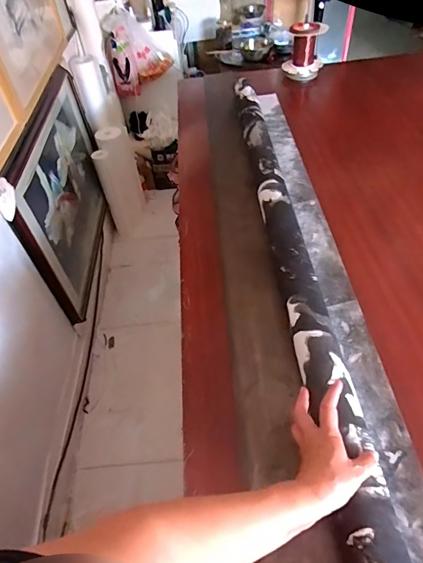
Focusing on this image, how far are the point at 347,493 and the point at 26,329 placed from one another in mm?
980

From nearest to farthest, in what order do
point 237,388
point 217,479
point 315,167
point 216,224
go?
point 217,479 < point 237,388 < point 216,224 < point 315,167

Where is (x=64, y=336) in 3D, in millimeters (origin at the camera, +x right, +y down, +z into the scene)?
(-528, 198, 1352)

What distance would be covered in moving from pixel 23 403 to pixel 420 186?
50.01 inches

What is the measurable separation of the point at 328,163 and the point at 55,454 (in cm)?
126.1

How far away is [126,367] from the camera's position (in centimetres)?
166.0

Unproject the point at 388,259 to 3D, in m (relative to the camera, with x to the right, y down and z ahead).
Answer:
(0.382, -0.047, 0.812)

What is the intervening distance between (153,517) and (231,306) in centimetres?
46.6

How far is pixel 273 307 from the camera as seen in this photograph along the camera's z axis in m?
0.75

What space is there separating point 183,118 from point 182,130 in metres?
0.08

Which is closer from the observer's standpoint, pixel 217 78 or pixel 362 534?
pixel 362 534

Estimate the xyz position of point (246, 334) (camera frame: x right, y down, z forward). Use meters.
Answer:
(0.066, 0.100, 0.714)

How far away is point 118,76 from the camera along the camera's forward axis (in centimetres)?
208.5

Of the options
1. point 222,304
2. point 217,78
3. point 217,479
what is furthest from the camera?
point 217,78

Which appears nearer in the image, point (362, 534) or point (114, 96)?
point (362, 534)

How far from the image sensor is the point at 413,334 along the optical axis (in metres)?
0.69

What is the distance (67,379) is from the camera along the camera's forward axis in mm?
1383

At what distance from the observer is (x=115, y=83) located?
2.12 metres

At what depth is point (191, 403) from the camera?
633 mm

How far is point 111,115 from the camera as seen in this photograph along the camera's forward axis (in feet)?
6.47

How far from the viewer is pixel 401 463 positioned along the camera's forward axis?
1.743ft

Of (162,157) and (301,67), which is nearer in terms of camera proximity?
(301,67)

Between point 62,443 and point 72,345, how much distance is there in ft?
1.11
